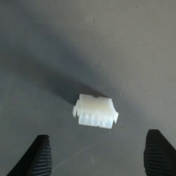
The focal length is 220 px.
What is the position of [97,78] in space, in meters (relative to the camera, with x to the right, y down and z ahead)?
(0.007, -0.007, 0.162)

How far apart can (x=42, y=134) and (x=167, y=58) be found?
0.110 meters

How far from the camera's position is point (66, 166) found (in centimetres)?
19.0

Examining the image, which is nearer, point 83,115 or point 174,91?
point 83,115

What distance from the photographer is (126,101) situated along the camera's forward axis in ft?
0.557

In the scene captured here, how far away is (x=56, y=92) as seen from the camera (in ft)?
0.540

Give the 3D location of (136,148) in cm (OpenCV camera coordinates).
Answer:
(4.0, 5.0, 18.6)

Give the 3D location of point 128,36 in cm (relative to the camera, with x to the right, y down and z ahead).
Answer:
(2.7, -3.5, 15.2)

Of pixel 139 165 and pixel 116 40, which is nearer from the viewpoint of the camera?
pixel 116 40

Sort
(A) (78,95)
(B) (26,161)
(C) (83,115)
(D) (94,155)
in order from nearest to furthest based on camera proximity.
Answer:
(B) (26,161)
(C) (83,115)
(A) (78,95)
(D) (94,155)

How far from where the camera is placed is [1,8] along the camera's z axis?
0.466 feet

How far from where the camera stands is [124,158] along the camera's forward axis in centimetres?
18.9

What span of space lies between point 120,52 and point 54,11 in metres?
0.052

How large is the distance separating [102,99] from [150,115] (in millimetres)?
43

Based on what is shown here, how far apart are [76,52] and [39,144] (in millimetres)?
71

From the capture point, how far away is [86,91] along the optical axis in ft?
0.542

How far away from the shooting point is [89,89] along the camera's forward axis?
6.49 inches

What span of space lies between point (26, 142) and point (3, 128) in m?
0.021

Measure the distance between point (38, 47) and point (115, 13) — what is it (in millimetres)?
56

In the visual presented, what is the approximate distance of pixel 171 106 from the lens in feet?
0.568

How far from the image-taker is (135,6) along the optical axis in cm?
14.5

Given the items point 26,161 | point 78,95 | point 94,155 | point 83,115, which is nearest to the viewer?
point 26,161

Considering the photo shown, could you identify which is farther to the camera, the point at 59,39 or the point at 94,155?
the point at 94,155
